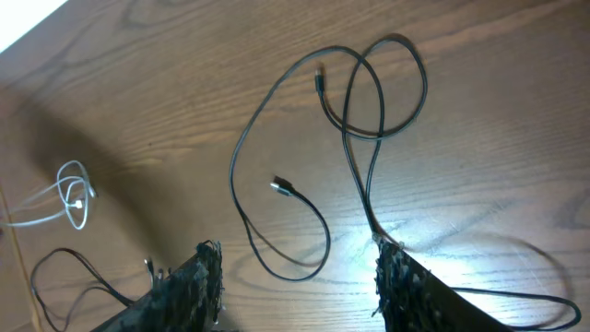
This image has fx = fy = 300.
The distance from the camera to the spot at pixel column 36, row 268 is 69.4 centimetres.
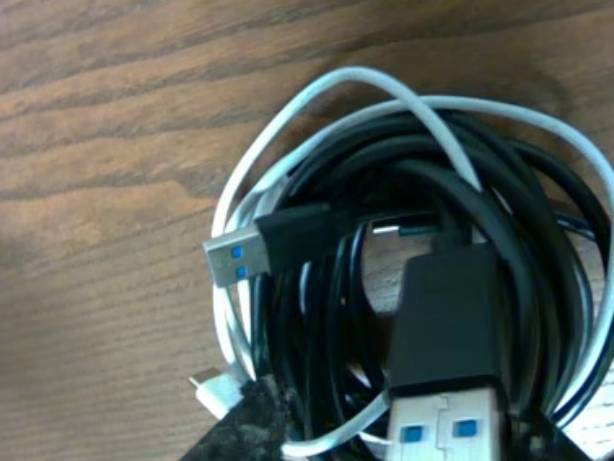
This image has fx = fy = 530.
The distance from the camera to the spot at pixel column 41, row 103 is 18.3 centimetres.
